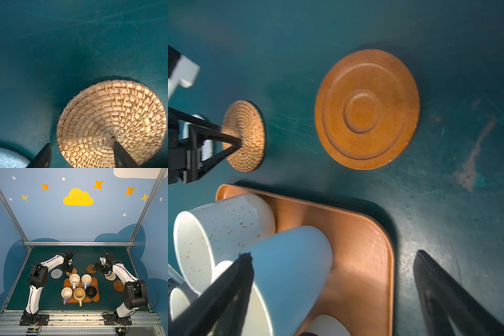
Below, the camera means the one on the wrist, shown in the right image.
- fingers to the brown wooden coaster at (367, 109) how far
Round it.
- 0.14 m
